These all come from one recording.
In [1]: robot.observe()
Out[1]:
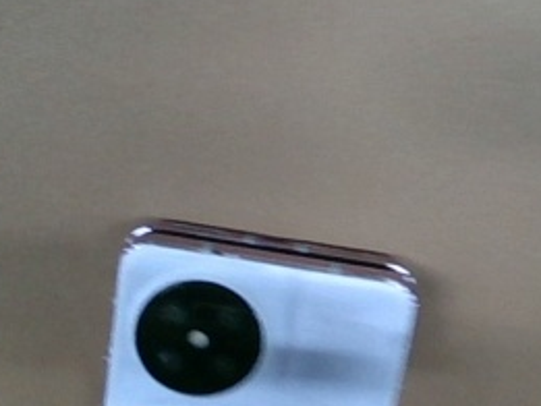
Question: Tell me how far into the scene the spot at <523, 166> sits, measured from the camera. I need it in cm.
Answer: ~20.0 cm.

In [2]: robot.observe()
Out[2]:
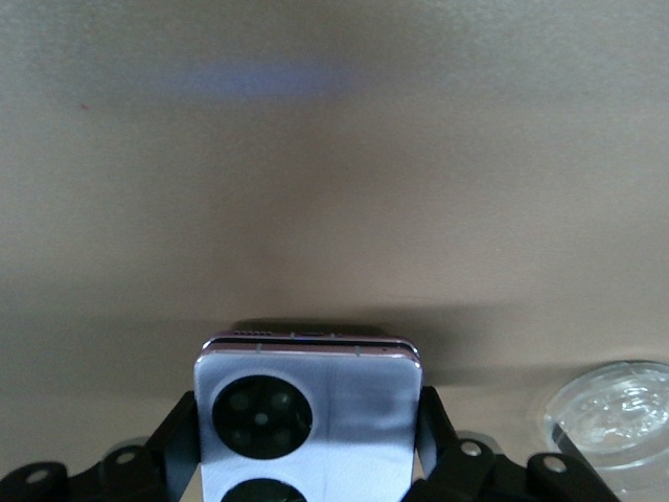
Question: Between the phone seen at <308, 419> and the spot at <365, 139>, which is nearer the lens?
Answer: The spot at <365, 139>.

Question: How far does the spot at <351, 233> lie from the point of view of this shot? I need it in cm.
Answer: ~12.4 cm.

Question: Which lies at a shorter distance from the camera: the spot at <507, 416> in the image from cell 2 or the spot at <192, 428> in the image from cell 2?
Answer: The spot at <192, 428> in the image from cell 2.

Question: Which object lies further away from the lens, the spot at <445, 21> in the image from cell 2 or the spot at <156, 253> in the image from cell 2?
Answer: The spot at <156, 253> in the image from cell 2.

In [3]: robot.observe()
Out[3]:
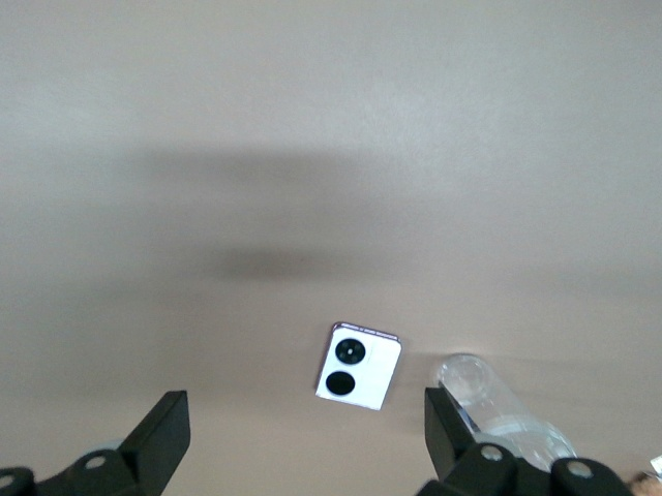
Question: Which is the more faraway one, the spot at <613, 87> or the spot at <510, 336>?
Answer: The spot at <510, 336>.

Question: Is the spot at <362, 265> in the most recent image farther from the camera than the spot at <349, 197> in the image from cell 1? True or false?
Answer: True.

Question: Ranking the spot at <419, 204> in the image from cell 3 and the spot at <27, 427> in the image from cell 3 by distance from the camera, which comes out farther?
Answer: The spot at <27, 427> in the image from cell 3.

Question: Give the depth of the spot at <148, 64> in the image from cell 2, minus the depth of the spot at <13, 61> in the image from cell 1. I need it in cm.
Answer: -10.7 cm.

